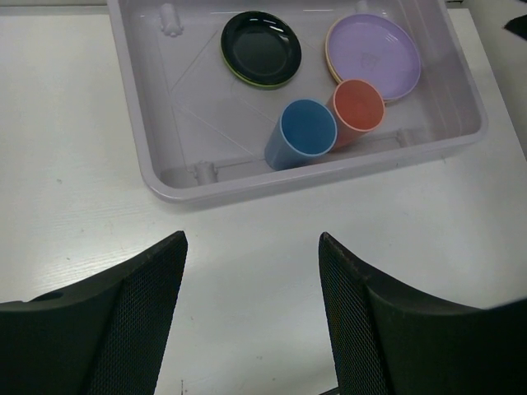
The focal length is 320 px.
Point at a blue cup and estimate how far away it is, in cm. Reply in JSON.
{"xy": [305, 135], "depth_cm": 52.2}
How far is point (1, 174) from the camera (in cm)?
46.0
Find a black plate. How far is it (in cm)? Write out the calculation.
Location: (260, 47)
Edge pixels: (231, 19), (290, 78)
Apparent size = √((290 - 231)² + (78 - 19)²) = 83 px
Physical size ≈ 14.8 cm
Distance from the camera = focal length × physical size / apparent size = 320 × 14.8 / 83 = 57.1 cm
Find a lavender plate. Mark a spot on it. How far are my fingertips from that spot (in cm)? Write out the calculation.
Where the fingertips would meet: pixel (250, 236), depth ≈ 14.9 cm
Lavender plate: pixel (368, 48), depth ≈ 67.6 cm
Ahead = object depth - fingertip depth = 67.6 - 14.9 = 52.7 cm
Right of the fingertips ≈ 22.7 cm
Down from the fingertips ≈ -33.6 cm
Straight-line distance = √(ahead² + right² + down²) = √(52.7² + 22.7² + (-33.6)²) = 66.5 cm
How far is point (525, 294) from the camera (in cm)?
65.5
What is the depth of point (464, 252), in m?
0.64
